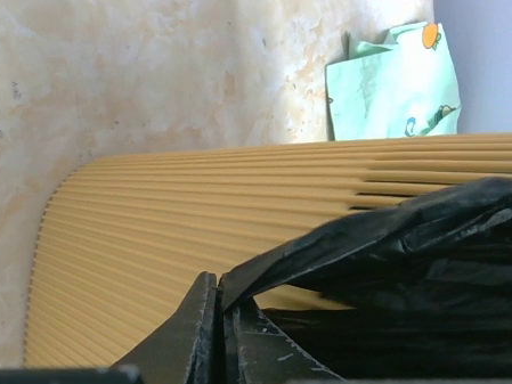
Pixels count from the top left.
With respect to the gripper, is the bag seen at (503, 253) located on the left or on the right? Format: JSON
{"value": "right"}
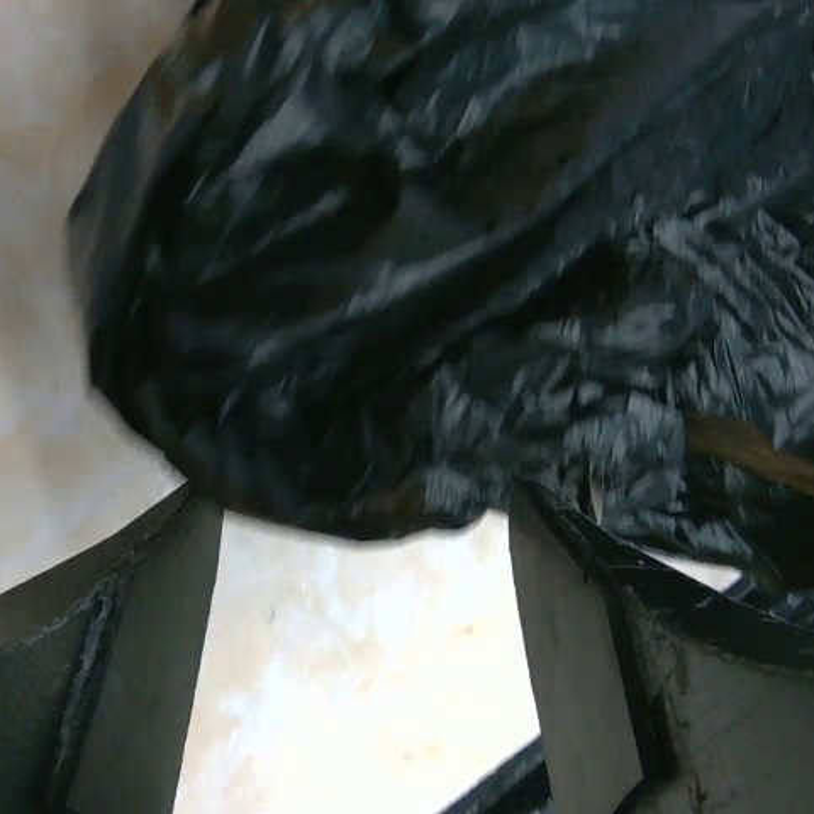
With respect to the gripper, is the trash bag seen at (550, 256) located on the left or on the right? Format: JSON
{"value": "right"}
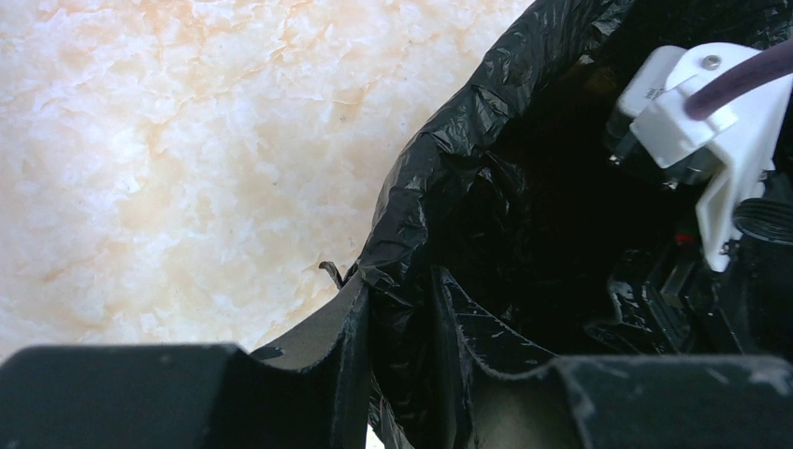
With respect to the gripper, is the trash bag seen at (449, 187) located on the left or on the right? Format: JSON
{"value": "right"}
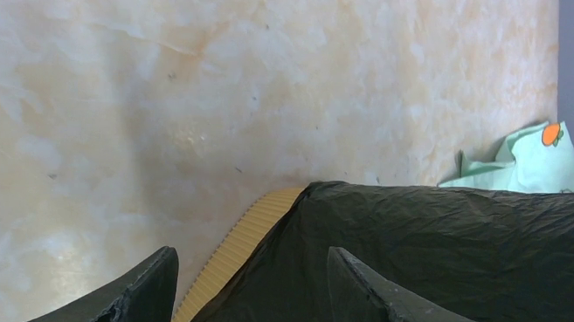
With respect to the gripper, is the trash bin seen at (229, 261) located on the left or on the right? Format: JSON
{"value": "left"}
